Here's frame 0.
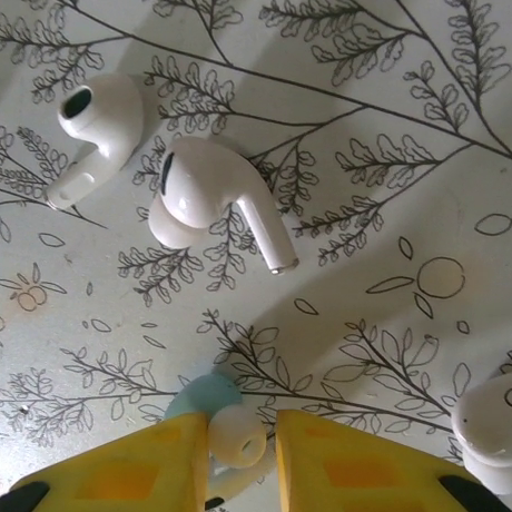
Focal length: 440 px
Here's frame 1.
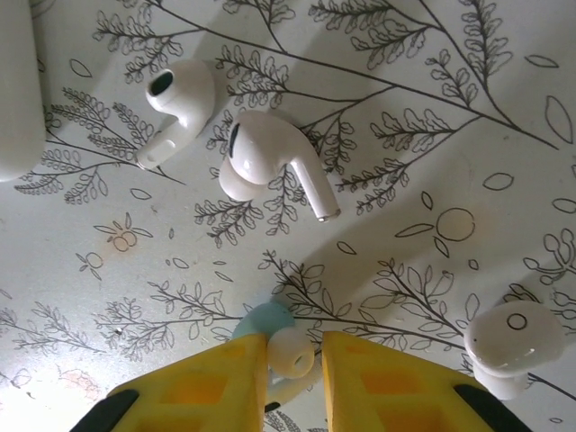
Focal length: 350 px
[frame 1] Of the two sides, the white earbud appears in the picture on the left.
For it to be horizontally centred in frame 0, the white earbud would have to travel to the right.
